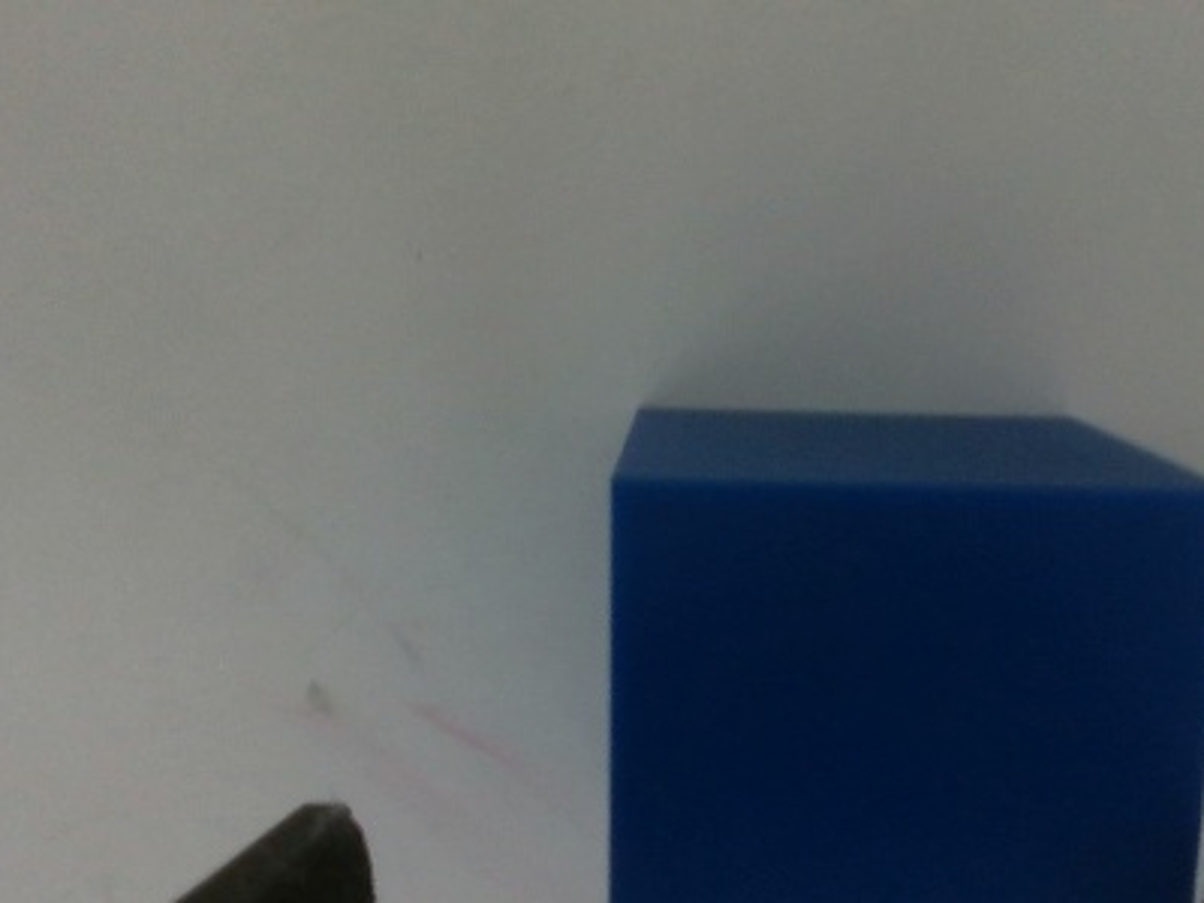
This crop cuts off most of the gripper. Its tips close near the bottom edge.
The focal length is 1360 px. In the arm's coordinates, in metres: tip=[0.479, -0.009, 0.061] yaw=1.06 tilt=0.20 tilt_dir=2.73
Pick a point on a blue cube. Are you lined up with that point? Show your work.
Blue cube: at (919, 588)
Where the gripper would land: (790, 867)
Offset right in the image: about 0.010 m
Offset up in the image: about 0.026 m
Image right, in the arm's axes = (cos(yaw), sin(yaw)) = (cos(1.06), sin(1.06)) = (0.489, 0.872)
Image up, in the arm's axes = (-sin(yaw), cos(yaw)) = (-0.872, 0.489)
Move = offset right * image right + offset up * image up = 0.010 * (0.489, 0.872) + 0.026 * (-0.872, 0.489) = (-0.018, 0.021) m
New position = tip + move = (0.479, -0.009) + (-0.018, 0.021) = (0.461, 0.012) m
Length of the move = sqrt((-0.018)^2 + 0.021^2) = 0.028 m
Lined up (within 0.02 m)? 0.028 >= 0.02, so no
